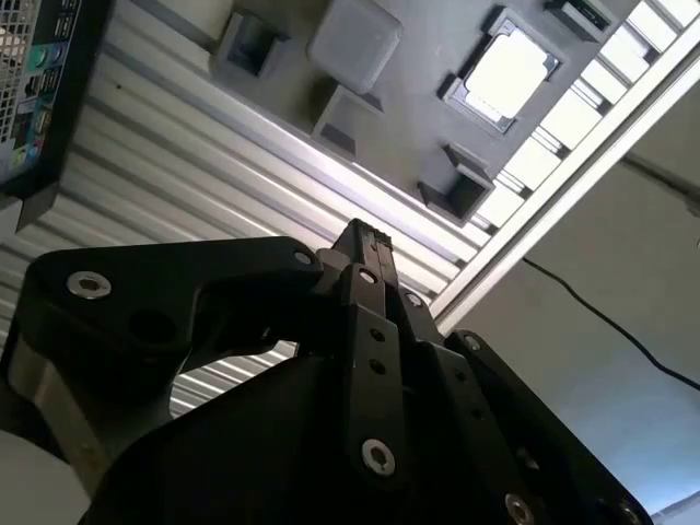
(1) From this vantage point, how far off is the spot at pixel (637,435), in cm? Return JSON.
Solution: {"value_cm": 183.5}
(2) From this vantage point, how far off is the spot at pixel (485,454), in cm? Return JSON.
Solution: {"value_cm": 7.3}
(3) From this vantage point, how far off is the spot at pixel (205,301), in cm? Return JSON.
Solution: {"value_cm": 8.8}
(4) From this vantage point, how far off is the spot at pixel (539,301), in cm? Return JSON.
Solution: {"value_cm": 143.4}
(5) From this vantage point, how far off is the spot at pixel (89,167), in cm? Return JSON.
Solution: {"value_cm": 32.8}
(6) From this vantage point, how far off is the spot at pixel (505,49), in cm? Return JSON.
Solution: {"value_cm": 27.1}
